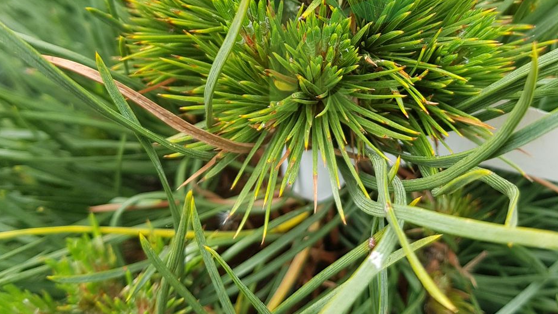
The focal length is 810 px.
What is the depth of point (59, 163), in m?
0.236
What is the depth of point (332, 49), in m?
0.184
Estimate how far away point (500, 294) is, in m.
0.239
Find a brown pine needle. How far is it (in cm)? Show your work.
Location: (154, 108)
Edges: (44, 55), (245, 153)
Size in pixels = √((245 − 44)² + (153 − 55)²) = 224 px
True size ≈ 5.2 cm
Depth = focal length × true size / size in pixels = 810 × 5.2 / 224 = 18.8 cm
